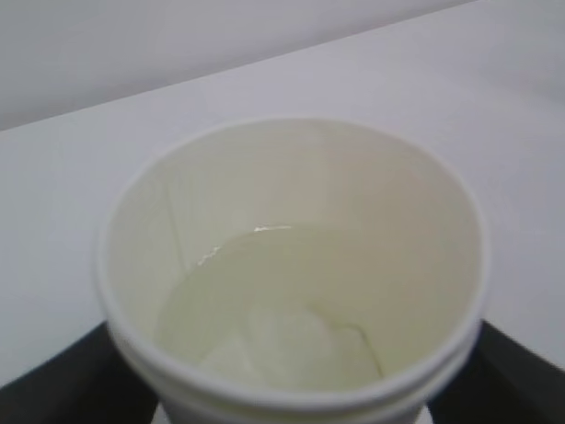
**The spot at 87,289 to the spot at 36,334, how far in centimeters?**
2.5 centimetres.

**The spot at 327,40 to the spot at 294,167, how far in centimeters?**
39.9 centimetres.

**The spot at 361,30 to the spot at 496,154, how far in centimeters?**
28.4 centimetres.

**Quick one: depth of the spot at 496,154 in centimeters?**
28.4 centimetres.

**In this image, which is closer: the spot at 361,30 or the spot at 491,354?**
The spot at 491,354.

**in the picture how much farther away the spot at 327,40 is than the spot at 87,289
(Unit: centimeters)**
29.0 centimetres.

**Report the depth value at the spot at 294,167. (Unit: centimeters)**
12.4 centimetres.

